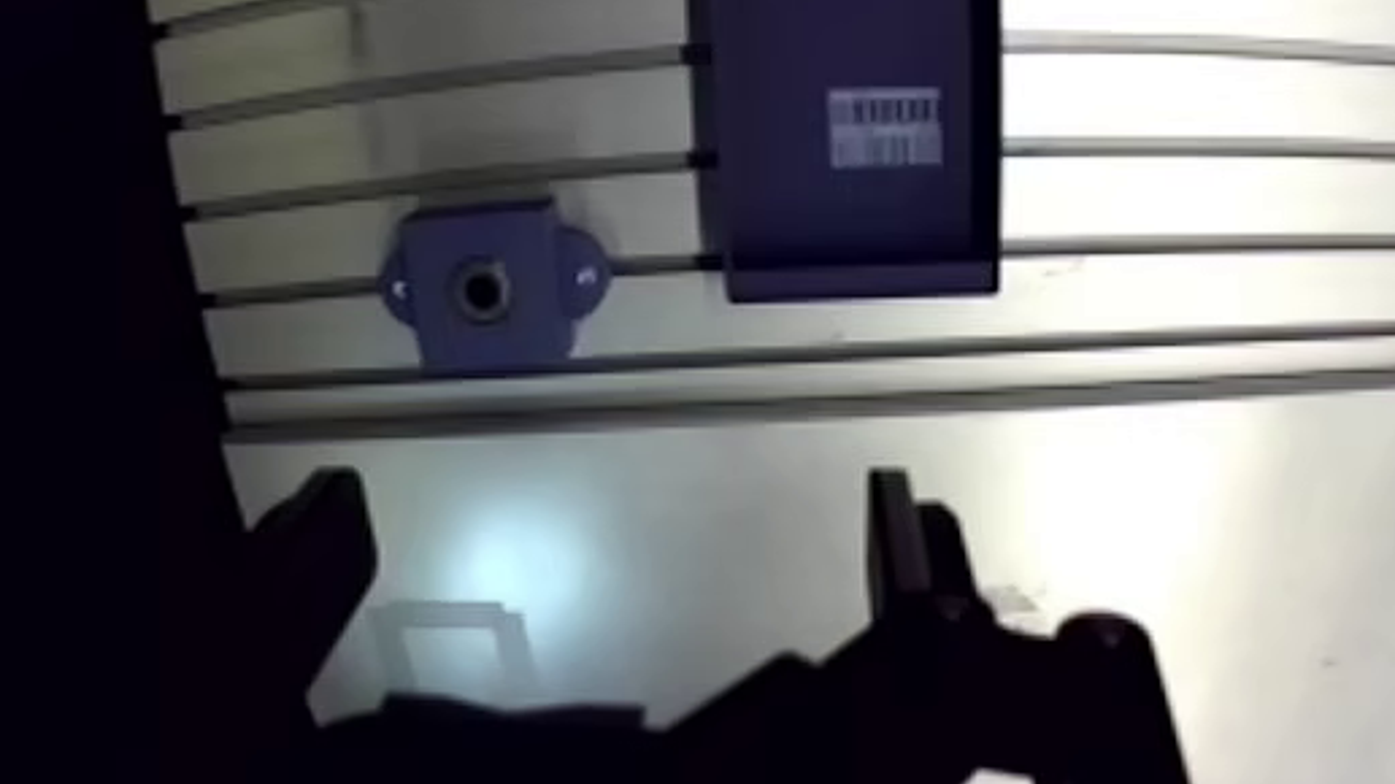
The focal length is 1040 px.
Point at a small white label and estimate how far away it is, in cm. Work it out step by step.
Pixel: (879, 117)
Opposite edges: (831, 130), (939, 126)
Size in pixels = √((939 − 831)² + (130 − 126)²) = 108 px
Physical size ≈ 5.0 cm
Distance from the camera = focal length × physical size ÷ size in pixels = 1040 × 5.0 ÷ 108 = 48.1 cm
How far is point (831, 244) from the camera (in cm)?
48.6
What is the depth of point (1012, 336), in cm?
51.1
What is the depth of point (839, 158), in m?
0.47
